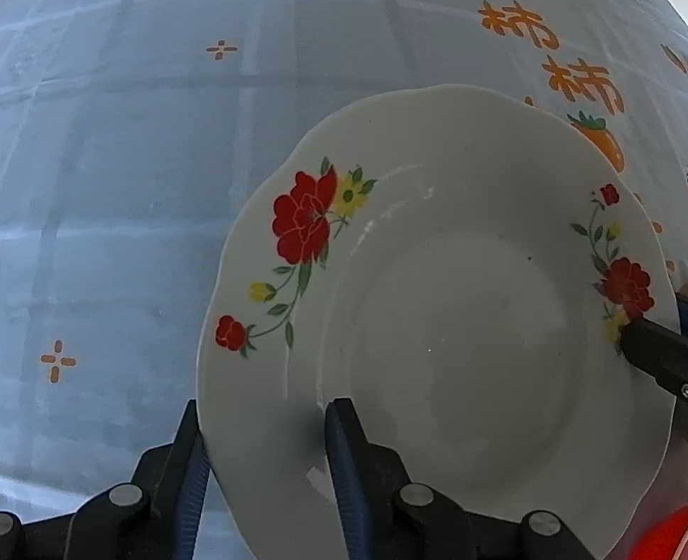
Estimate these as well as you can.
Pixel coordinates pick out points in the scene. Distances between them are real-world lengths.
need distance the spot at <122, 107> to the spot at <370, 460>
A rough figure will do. 25 cm
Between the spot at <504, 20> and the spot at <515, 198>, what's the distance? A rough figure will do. 27 cm
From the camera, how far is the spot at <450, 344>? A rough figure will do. 15 cm
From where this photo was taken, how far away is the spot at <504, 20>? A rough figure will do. 31 cm
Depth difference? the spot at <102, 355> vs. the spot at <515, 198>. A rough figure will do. 3 cm
